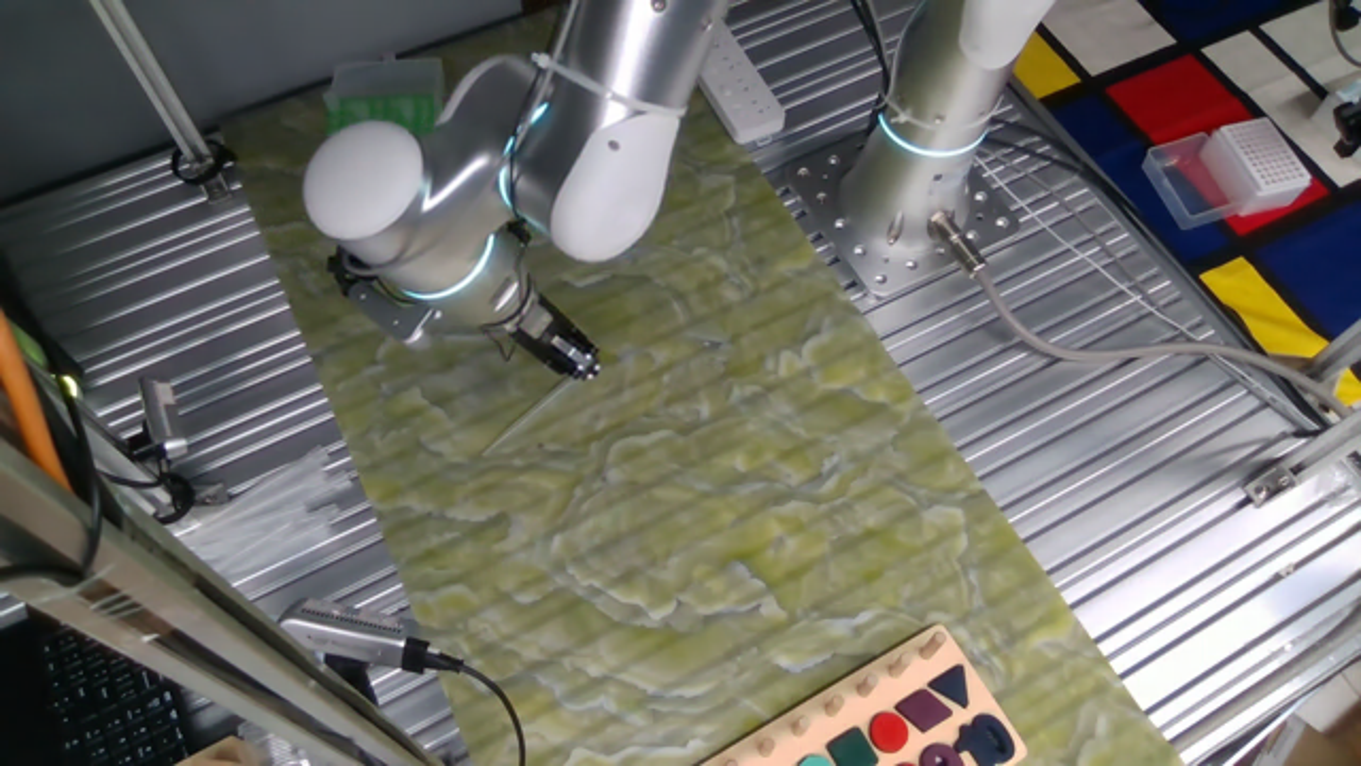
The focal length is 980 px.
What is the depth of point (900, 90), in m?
1.03
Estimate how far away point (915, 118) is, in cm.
104.2
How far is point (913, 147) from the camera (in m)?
1.08
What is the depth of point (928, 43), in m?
0.97
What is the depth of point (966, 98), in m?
1.00
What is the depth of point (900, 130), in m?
1.07
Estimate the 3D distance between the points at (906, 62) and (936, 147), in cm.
10.4
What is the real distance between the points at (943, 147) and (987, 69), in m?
0.11
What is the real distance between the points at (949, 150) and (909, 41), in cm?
13.3
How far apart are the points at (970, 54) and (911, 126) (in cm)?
12.1
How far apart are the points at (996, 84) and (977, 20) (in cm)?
11.9
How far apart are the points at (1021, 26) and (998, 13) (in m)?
0.05
